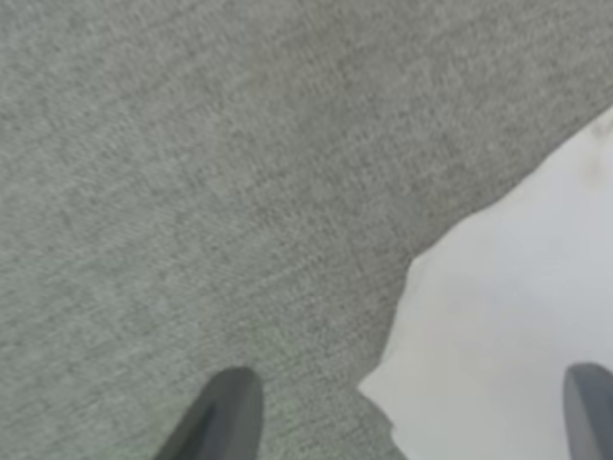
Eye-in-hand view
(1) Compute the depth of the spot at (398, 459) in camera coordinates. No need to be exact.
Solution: roughly 14 centimetres
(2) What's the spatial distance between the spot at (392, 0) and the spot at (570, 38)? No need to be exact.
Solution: roughly 3 centimetres
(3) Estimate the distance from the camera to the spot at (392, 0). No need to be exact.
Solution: roughly 14 centimetres
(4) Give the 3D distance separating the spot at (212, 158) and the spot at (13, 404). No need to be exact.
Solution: roughly 6 centimetres
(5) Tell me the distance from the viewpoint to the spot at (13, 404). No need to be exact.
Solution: roughly 15 centimetres
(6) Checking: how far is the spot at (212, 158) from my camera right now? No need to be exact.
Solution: roughly 15 centimetres
